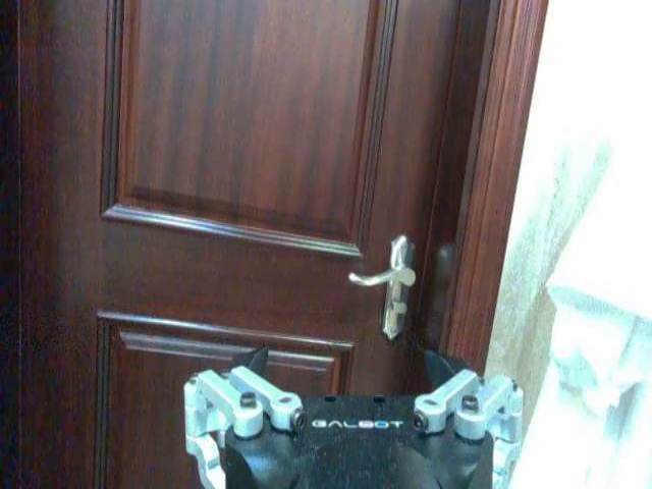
### Along the viewing direction, how far away is the spot at pixel 109,396?
The depth is 57.1 cm.

### Using depth, how far is the spot at pixel 140,66 from the spot at pixel 602,113?
Somewhere around 73.6 cm.

### How far back from the lens is the spot at pixel 124,309?
I'd estimate 55.6 cm.

### Find the distance between the spot at pixel 251,259 and the camera.
The camera is 57.3 cm from the spot at pixel 251,259.

### If you measured straight from the spot at pixel 109,396 to the spot at pixel 251,259 with a ruler, what would you get?
Roughly 30.6 cm in a straight line.

### depth of the spot at pixel 72,113
That's 51.0 cm.

### What is the direct line distance between the spot at pixel 72,113 and the spot at pixel 124,309?
roughly 24.5 cm

### the depth at the spot at pixel 140,66?
Somewhere near 51.7 cm.

